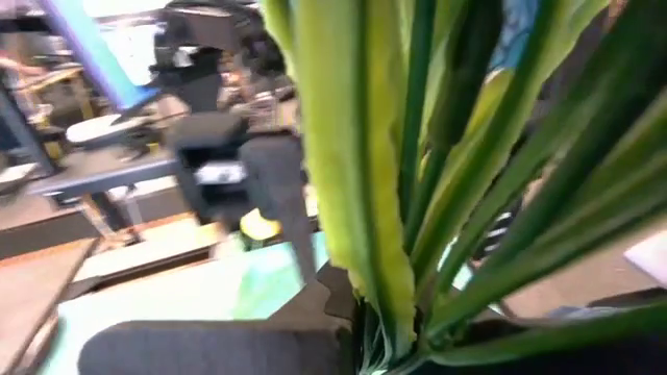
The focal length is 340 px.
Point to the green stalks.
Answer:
[414, 156]

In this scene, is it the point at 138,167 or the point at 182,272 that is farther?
the point at 138,167

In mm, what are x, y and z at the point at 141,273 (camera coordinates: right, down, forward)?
(-406, 172, 698)

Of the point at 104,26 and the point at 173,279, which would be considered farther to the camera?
the point at 104,26

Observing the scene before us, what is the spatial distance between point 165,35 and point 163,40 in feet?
0.034

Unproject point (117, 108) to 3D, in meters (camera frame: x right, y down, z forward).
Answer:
(-0.506, -0.189, 0.773)

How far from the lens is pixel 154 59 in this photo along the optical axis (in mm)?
413

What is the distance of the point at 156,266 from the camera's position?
2.323 feet

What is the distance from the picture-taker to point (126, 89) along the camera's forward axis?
80.0 centimetres

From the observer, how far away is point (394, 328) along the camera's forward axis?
0.071 m

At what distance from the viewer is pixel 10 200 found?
10.353ft

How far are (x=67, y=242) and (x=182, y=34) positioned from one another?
9.161 feet

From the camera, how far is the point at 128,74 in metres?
0.816

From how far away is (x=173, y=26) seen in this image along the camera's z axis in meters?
0.360

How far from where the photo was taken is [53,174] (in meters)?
0.885

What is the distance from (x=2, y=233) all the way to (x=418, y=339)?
376.3 centimetres

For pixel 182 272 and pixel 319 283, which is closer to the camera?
pixel 319 283

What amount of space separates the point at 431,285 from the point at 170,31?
0.413 meters
